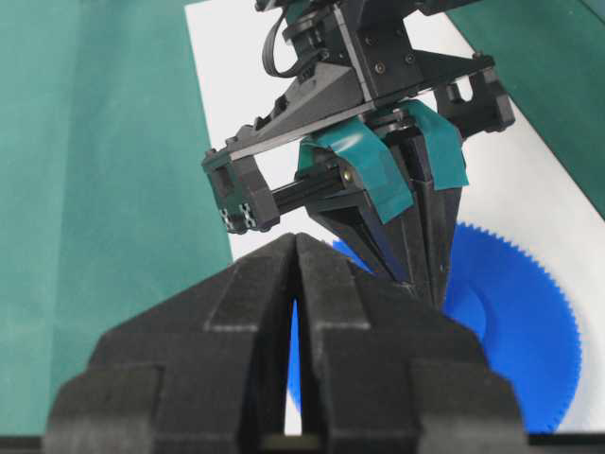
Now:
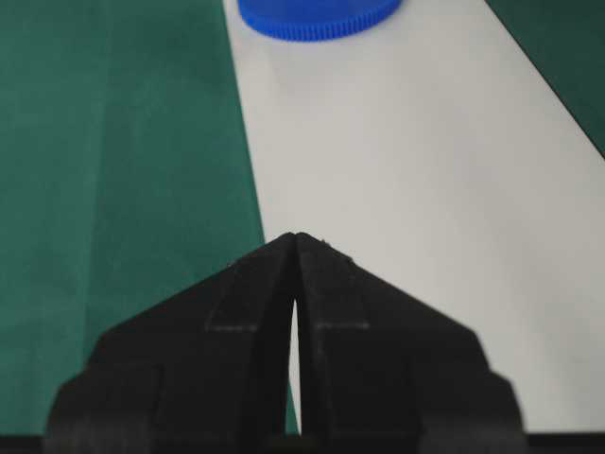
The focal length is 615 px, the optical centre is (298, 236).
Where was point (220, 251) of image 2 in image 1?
[189, 268]
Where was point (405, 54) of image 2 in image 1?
hidden
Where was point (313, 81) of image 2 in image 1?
[279, 97]
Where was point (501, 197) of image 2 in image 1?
[465, 207]
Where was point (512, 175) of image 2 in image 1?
[475, 185]
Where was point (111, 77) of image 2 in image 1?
[78, 96]
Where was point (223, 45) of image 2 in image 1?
[190, 62]
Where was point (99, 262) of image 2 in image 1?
[67, 283]
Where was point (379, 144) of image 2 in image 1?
hidden
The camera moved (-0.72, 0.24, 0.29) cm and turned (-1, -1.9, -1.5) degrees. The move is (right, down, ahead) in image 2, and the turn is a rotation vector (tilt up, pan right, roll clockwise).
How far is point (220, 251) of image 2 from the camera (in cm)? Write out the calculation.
In image 1: (189, 268)
Lens distortion: small
Without the rotation = (189, 268) rotated by (1, 1.9, 1.5) degrees = (209, 255)
Shift in x = 209 − 220 = -11 px
Pixels from centre = 209 − 298 = -89 px
Depth = (focal length × move right − pixels from centre × move ahead) / shift = (615 × (-0.72) − (-89) × 0.29) / (-11) = (-442.8 − (-25.81)) / (-11) = -416.99 / (-11) = 37.9 cm
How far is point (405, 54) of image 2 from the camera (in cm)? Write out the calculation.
In image 1: hidden, so can't triangulate
Depth by eye ≈ 46.6 cm
